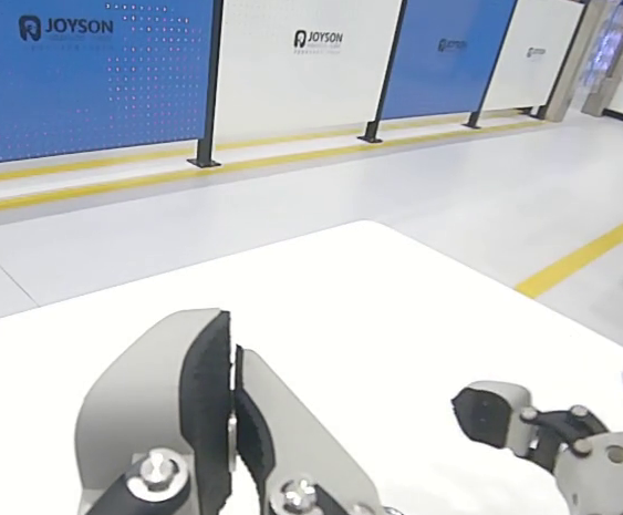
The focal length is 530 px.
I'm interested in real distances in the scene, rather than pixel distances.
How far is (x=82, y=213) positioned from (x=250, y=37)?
1.308m

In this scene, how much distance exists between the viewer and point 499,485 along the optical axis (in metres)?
0.428

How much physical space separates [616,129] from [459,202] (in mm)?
3684

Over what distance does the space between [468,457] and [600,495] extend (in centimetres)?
18.3

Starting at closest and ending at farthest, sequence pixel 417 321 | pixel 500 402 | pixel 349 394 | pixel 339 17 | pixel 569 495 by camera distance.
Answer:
pixel 569 495
pixel 500 402
pixel 349 394
pixel 417 321
pixel 339 17

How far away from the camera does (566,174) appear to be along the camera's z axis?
13.011 feet

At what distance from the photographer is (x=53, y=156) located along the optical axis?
225.4 centimetres

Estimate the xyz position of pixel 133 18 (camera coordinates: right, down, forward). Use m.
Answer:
(-0.737, -0.982, 2.300)

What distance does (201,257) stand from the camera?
1961 mm

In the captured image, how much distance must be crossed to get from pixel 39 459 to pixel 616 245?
127.13 inches

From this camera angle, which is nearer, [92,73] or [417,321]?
[417,321]

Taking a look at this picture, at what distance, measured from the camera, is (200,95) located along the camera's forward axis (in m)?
2.711

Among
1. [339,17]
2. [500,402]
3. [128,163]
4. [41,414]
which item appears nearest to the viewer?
[500,402]

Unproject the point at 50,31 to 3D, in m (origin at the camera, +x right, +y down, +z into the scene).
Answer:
(-0.988, -0.858, 2.060)

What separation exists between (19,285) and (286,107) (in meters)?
2.014

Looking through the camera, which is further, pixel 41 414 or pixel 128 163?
pixel 128 163

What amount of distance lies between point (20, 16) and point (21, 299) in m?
1.103

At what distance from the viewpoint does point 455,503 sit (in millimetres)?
402

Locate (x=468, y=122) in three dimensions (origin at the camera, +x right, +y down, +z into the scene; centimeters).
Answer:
(126.0, -106.9, 469.5)

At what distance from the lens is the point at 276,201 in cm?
253.4

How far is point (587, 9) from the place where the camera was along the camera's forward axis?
5.225m

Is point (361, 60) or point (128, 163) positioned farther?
point (361, 60)

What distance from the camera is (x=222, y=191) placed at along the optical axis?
2519mm
